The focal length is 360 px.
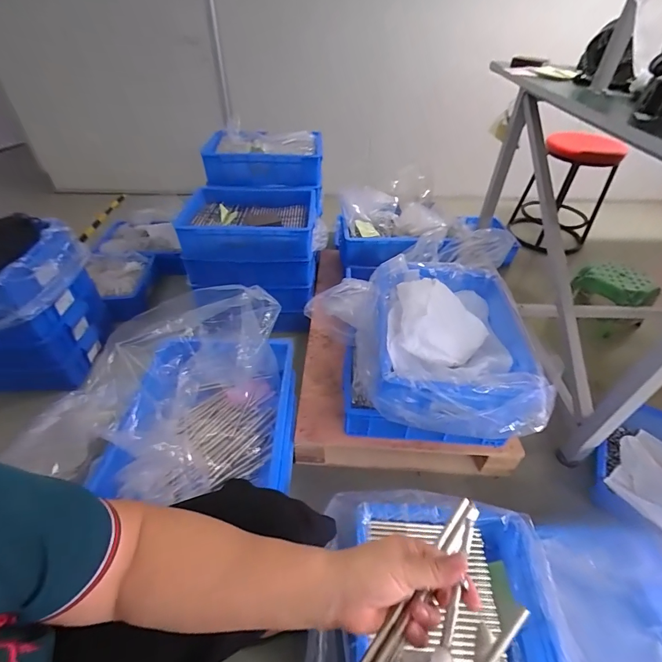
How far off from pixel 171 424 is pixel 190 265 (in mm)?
587

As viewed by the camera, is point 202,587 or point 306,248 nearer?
point 202,587

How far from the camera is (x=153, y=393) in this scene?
71.5 centimetres

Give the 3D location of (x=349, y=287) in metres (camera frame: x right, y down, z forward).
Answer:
(0.053, -0.125, 1.030)

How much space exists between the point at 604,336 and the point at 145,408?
153.2 cm

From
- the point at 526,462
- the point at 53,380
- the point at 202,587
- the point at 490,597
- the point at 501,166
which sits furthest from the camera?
the point at 501,166

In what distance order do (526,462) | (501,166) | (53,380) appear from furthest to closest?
(501,166), (53,380), (526,462)

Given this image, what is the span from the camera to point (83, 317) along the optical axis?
114.1 centimetres

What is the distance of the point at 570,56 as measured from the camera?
2.01 metres

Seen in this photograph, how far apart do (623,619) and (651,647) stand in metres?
0.04

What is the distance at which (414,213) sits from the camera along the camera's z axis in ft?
3.92

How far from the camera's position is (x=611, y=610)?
0.65m

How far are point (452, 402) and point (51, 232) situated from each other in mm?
1157

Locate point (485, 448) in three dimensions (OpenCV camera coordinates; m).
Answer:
(0.369, 0.281, 0.851)

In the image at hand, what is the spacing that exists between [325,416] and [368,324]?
0.26 metres

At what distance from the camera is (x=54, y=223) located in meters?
1.04

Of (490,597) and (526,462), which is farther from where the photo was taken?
(526,462)

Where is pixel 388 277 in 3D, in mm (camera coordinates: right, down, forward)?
(140, -129, 865)

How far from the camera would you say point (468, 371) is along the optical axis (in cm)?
72.5

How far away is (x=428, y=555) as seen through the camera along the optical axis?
328 mm

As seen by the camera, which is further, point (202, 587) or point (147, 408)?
point (147, 408)

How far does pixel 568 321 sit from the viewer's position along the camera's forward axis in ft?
3.15

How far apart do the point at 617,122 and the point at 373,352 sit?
33.48 inches
